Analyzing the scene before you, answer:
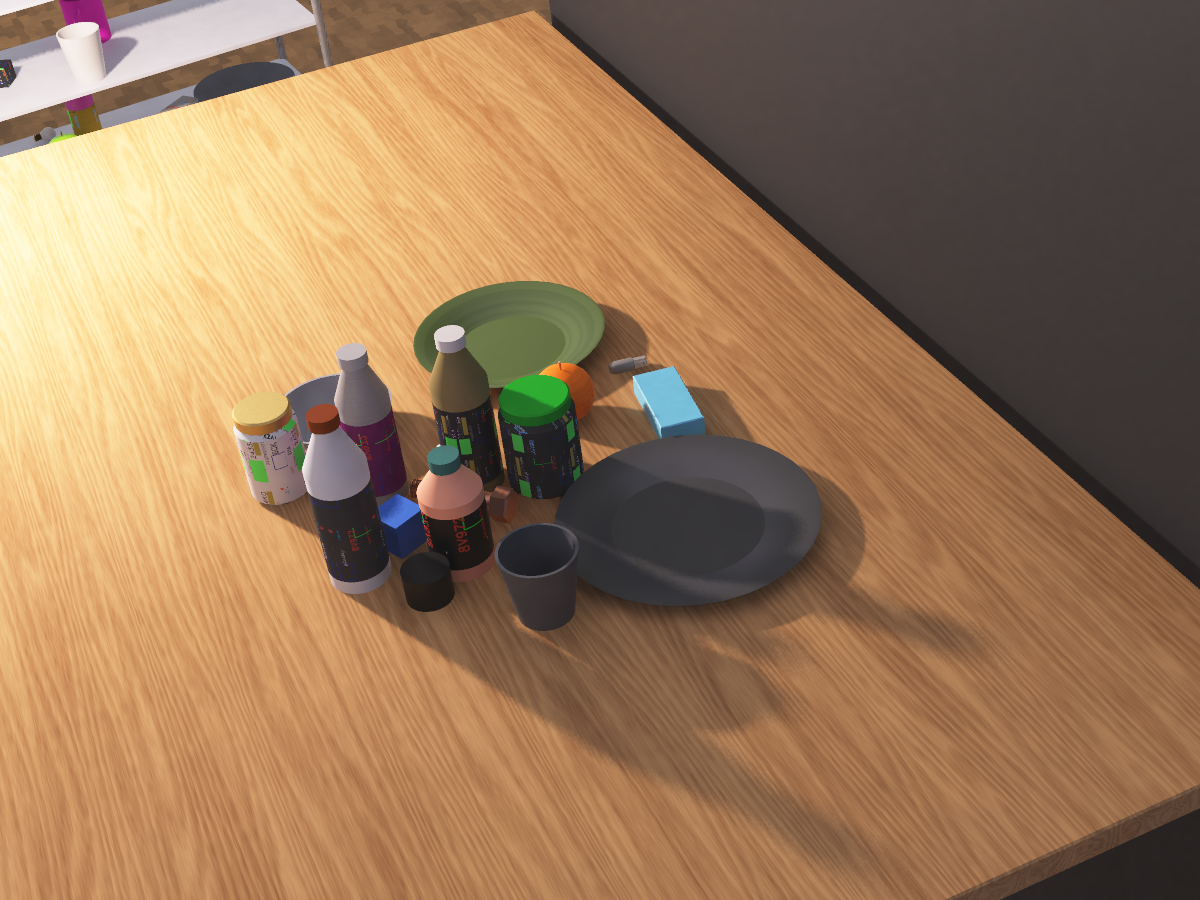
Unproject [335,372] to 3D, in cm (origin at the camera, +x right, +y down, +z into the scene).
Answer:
(-30.3, -8.9, 200.6)

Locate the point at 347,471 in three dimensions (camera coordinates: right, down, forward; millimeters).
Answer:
(-233, 20, 1613)

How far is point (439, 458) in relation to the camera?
163.3 centimetres

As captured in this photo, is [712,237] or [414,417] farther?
[712,237]

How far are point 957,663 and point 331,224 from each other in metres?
1.11

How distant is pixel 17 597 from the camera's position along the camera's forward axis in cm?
174.2

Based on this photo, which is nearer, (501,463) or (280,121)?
(501,463)

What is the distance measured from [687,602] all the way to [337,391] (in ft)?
1.35

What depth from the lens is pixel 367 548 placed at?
5.464 ft

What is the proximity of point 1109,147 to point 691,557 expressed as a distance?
21.03 inches

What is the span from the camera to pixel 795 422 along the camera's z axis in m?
1.84

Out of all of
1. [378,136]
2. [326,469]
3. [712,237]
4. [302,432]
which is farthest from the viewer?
[378,136]

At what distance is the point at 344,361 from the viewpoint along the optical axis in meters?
1.70

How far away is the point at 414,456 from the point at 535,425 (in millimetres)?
197

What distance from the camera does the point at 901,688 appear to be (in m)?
1.52

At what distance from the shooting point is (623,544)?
1.70 metres

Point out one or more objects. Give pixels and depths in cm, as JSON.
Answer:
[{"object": "bottle", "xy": [344, 505], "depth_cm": 162.7}, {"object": "cylinder", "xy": [427, 581], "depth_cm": 164.2}]

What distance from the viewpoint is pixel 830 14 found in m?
1.94
